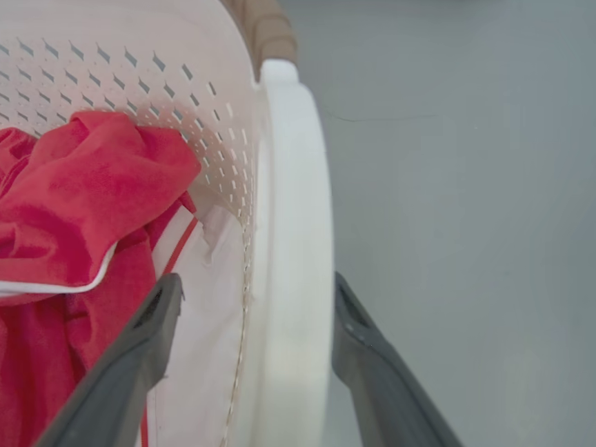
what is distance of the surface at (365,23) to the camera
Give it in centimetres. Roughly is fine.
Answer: Roughly 27 cm.
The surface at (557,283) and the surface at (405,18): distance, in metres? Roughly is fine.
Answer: Just about 0.21 m.
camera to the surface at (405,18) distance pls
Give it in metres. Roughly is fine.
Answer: 0.27 m.
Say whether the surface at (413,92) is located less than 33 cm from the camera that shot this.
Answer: Yes.
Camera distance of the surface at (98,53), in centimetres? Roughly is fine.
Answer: I'd say 12 cm.
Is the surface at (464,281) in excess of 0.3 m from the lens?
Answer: No.
